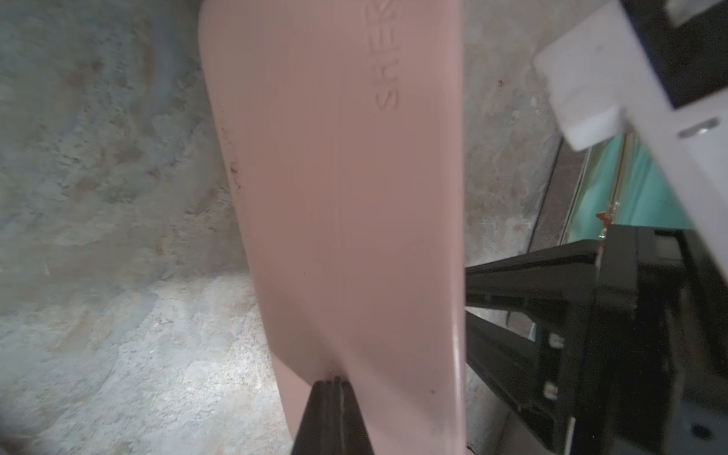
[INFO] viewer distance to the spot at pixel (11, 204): 8.0 centimetres.
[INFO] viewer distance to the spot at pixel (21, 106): 7.7 centimetres.
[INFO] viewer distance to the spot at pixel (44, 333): 8.9 centimetres.
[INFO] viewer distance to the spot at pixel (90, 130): 8.6 centimetres.
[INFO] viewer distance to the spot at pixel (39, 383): 9.1 centimetres.
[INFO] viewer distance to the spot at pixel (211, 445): 12.5 centimetres.
